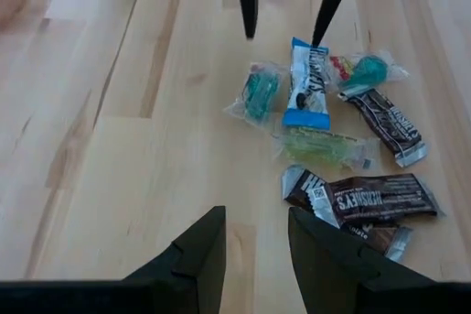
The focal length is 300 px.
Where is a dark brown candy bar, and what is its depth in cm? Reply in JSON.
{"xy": [396, 131], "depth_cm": 21.5}
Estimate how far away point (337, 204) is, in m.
0.183
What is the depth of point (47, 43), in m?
0.272
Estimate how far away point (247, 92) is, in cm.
23.8
